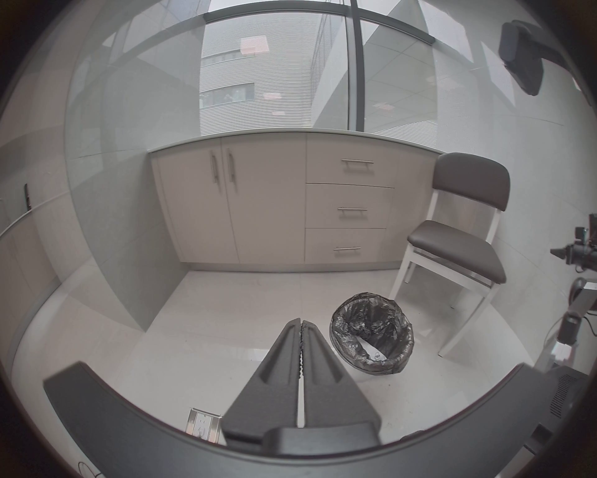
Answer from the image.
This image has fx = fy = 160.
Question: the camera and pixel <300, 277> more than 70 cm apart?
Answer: yes

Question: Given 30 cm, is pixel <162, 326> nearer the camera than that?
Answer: no

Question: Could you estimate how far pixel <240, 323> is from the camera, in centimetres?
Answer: 67.1 cm

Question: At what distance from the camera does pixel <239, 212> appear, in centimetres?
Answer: 75.2 cm

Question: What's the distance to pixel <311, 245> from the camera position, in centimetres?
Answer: 85.3 cm

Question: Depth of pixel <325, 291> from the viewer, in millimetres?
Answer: 871 mm

